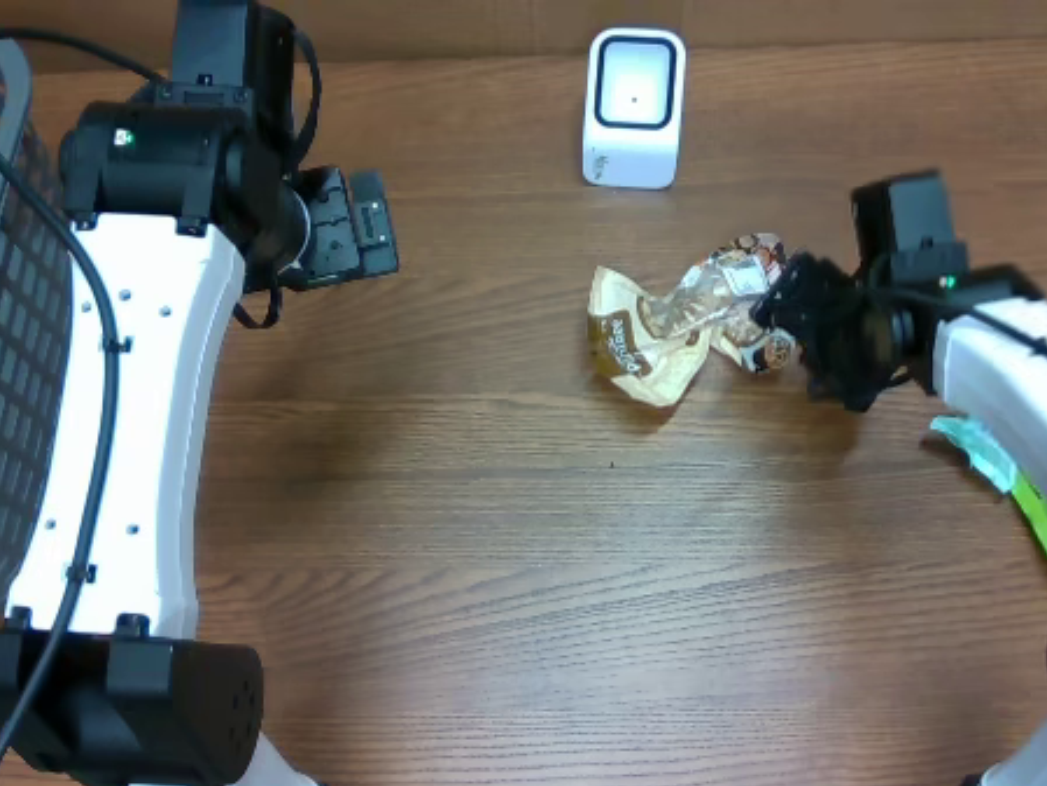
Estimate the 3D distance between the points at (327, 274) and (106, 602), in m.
0.28
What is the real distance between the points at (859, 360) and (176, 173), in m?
0.50
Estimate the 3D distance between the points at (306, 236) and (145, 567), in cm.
26.1
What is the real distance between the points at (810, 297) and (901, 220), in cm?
12.5
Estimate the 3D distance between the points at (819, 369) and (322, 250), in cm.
39.1
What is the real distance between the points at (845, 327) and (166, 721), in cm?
53.5
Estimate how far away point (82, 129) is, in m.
0.47
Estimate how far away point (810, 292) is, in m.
0.80
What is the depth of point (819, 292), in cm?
80.5
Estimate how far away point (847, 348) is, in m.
0.77
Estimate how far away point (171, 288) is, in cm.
45.1
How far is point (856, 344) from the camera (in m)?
0.76
